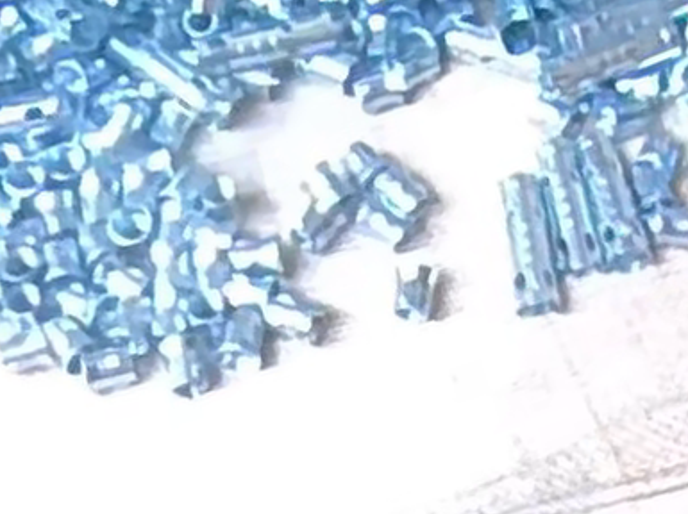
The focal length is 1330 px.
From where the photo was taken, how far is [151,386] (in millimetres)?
325

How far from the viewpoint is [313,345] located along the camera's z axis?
1.082ft

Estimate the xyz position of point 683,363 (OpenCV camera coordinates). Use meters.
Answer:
(0.083, 0.026, 0.327)

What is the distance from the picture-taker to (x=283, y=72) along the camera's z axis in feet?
1.219

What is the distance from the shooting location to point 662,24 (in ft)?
1.181

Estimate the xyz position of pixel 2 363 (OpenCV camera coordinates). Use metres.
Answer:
(-0.084, 0.026, 0.330)

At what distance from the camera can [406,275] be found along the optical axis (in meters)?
0.334

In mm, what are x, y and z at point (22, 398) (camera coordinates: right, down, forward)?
(-78, 35, 328)

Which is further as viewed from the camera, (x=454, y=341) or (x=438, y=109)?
(x=438, y=109)

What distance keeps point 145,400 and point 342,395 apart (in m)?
0.047

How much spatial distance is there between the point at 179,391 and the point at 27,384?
0.038 m

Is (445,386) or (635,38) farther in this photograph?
(635,38)

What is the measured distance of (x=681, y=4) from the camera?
0.364m

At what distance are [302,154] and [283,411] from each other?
0.076m

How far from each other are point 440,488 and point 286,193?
3.60 inches

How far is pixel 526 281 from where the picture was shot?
0.331m

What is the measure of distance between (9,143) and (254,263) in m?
0.077

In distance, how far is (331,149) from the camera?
364 millimetres

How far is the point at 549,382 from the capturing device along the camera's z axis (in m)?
0.325

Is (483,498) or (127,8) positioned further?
(127,8)

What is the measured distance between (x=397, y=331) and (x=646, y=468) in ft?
0.220
